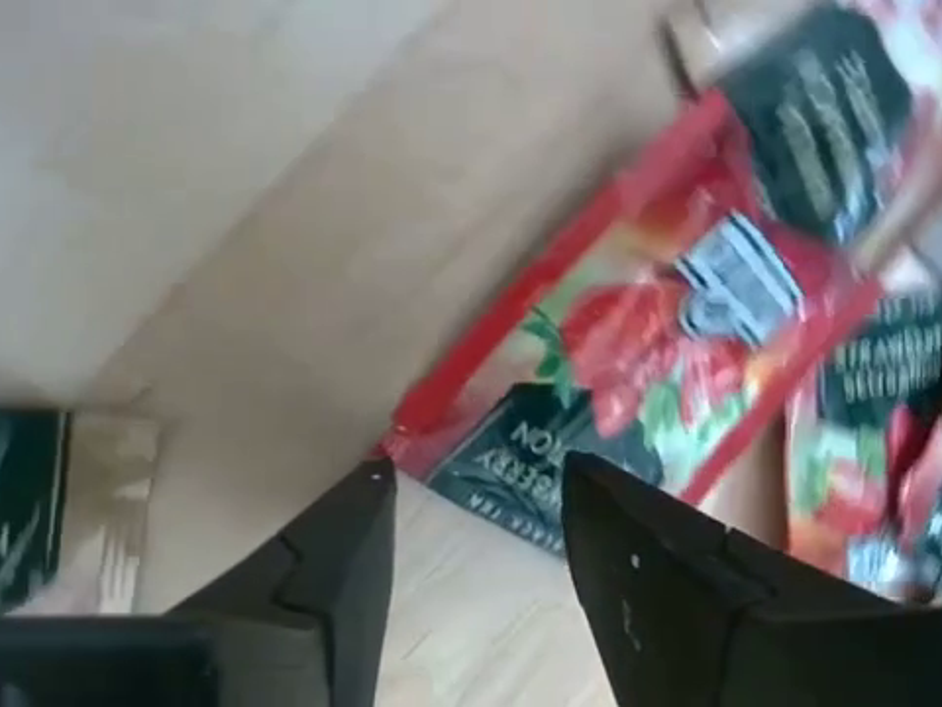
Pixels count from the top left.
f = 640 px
Relative to the gripper, where exactly is the flat red paper tea sachet at [640, 354]: left/right, above/below, ahead/behind in inches? A rough figure will do.
Answer:
1 inch to the right, then 1 inch up, then 0 inches forward
